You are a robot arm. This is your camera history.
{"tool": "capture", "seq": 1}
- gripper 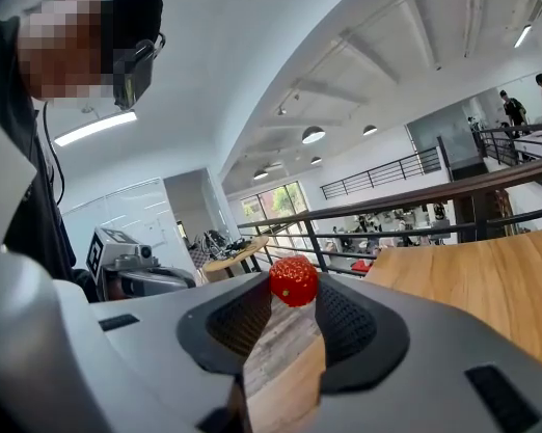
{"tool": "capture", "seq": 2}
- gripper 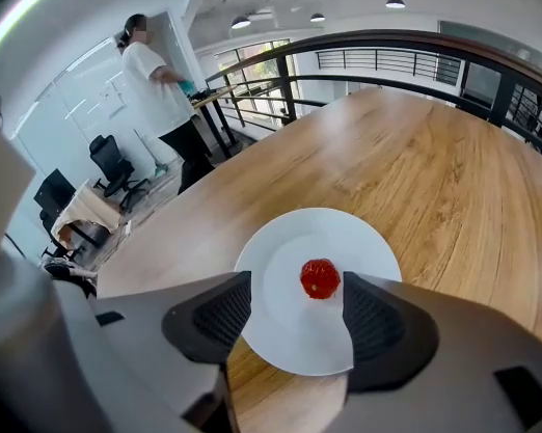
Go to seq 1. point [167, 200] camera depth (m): 2.42
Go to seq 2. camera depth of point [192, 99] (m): 1.32
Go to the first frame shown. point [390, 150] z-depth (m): 4.08
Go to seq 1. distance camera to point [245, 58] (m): 1.07
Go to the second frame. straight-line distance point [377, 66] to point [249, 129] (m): 5.05
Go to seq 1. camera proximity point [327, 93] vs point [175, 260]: point [175, 260]
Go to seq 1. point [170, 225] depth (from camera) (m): 2.41
